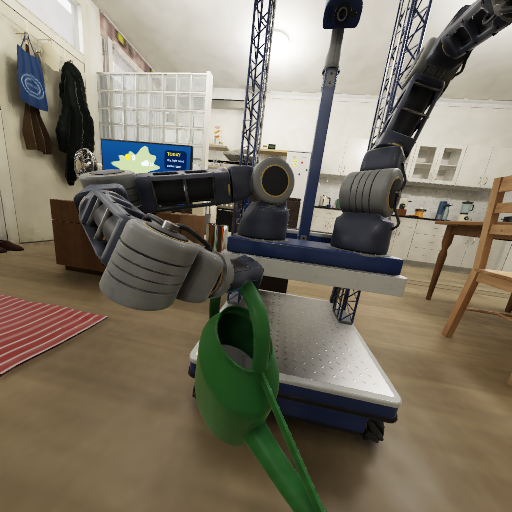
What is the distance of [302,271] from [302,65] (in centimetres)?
410.1

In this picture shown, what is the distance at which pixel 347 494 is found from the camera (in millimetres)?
443

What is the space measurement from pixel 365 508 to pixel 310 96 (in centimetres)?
502.7

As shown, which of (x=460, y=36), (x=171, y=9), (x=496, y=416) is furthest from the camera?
(x=171, y=9)

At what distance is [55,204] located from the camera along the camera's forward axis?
1367 millimetres

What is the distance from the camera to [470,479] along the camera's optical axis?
0.498 metres

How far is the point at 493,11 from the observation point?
0.922ft

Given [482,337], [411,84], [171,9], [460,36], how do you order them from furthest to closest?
[171,9]
[482,337]
[411,84]
[460,36]

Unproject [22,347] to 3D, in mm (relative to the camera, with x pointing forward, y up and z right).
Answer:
(735, -352, -899)

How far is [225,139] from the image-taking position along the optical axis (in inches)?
163.10

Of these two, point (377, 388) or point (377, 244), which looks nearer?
point (377, 244)

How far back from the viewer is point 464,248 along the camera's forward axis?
11.040 ft

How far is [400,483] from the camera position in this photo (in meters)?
0.473

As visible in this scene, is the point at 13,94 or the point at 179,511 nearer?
the point at 179,511

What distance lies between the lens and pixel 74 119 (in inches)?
87.01

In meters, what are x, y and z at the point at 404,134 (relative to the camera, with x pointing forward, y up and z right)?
(0.480, 0.306, 0.374)

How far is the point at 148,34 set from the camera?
283.8 centimetres

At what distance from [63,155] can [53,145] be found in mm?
128

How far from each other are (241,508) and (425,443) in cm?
56.5

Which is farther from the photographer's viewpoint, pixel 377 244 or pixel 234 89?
pixel 234 89

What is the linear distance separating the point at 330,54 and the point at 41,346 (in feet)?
4.686

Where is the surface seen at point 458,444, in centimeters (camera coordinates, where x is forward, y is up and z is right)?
(57.9, -57.2, 61.5)

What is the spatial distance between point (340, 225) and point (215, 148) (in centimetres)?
433.5
